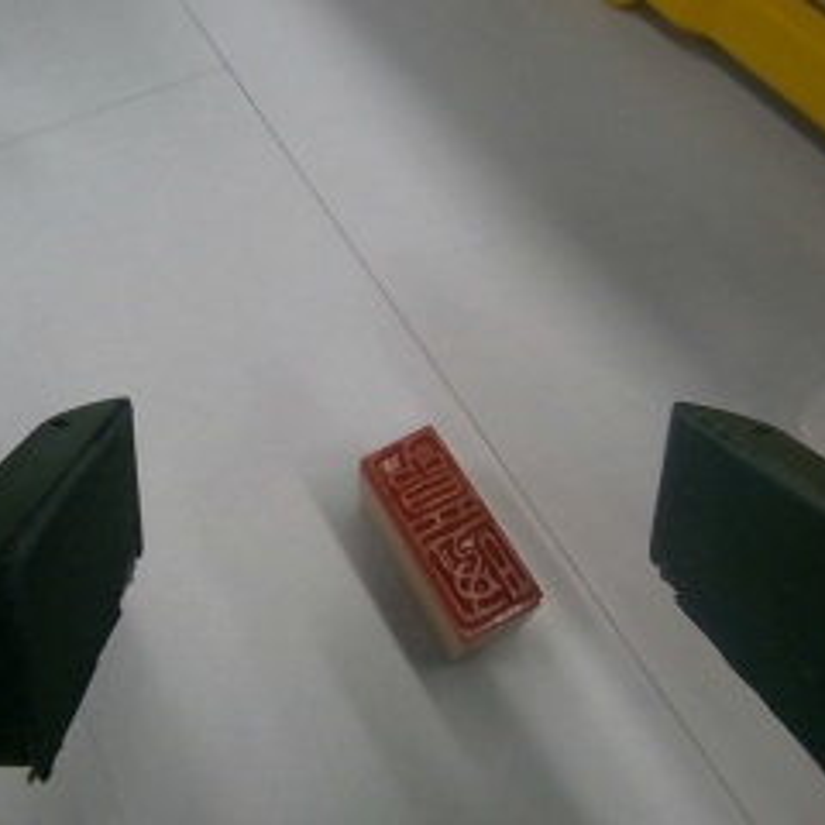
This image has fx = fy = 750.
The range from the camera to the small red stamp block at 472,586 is 12.0 cm.
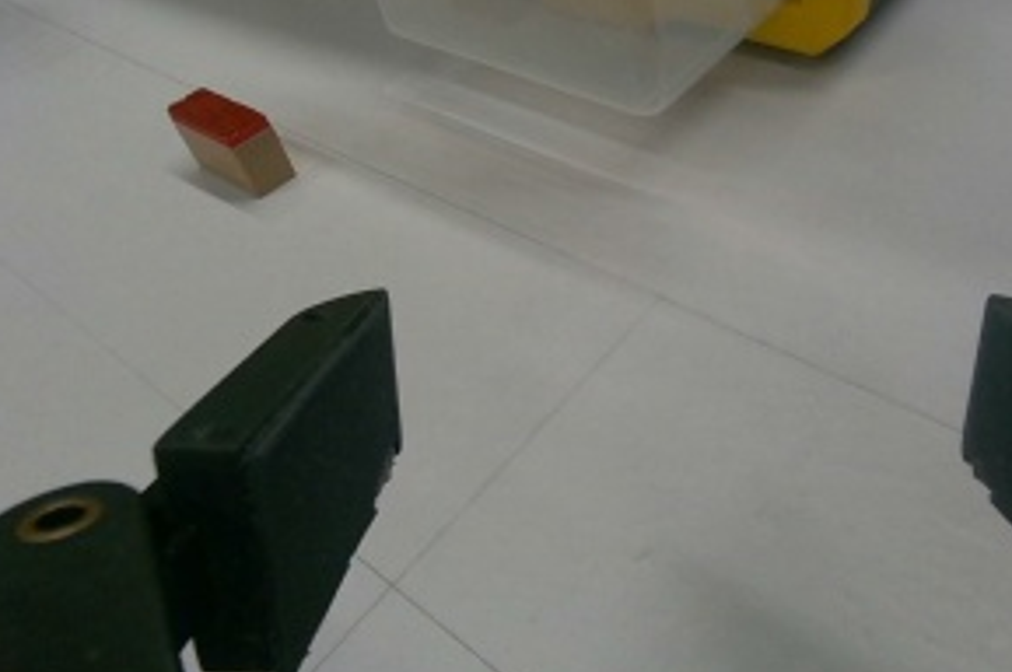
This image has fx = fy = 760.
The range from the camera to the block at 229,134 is 22.8 cm.
